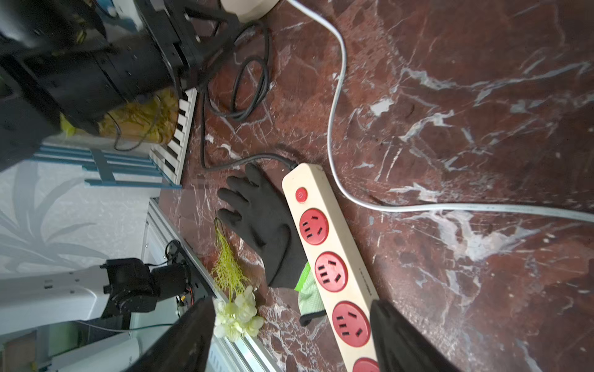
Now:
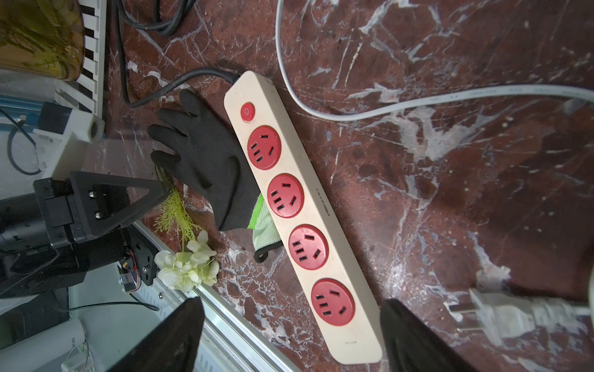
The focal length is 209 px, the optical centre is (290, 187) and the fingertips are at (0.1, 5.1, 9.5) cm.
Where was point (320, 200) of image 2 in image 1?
[363, 279]
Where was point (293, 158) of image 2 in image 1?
[339, 240]
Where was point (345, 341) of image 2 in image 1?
out of view
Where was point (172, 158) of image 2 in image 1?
[234, 216]
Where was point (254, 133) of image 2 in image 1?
[305, 213]
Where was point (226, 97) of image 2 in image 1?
[284, 180]
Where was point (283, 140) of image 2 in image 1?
[331, 223]
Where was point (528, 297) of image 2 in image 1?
out of view
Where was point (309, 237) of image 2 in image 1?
[352, 314]
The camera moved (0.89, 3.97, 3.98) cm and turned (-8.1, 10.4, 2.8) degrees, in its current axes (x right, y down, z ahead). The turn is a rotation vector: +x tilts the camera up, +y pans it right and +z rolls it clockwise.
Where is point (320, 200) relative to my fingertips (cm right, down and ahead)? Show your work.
Match in image 1: (363, 279)
Lens distortion: small, but non-square pixels can throw off triangulation
Depth ≈ 18.0 cm
Right of the camera = (x − centre x) × depth / focal length = (320 − 290) × 18.0 / 209 = 2.6 cm
Down from the camera = (y − centre y) × depth / focal length = (200 − 187) × 18.0 / 209 = 1.1 cm
From the fingertips = (right, down, depth) − fingertips = (2.6, 1.1, 18.0) − (0.1, 5.1, 9.5) = (2.5, -4.0, 8.5) cm
Between the fingers? no
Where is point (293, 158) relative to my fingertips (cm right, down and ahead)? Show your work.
Match in image 1: (339, 240)
Lens distortion: small, but non-square pixels can throw off triangulation
Depth ≈ 17.5 cm
Right of the camera ≈ 0.3 cm
Down from the camera ≈ -2.2 cm
From the fingertips = (right, down, depth) − fingertips = (0.3, -2.2, 17.5) − (0.1, 5.1, 9.5) = (0.2, -7.3, 8.0) cm
Between the fingers? no
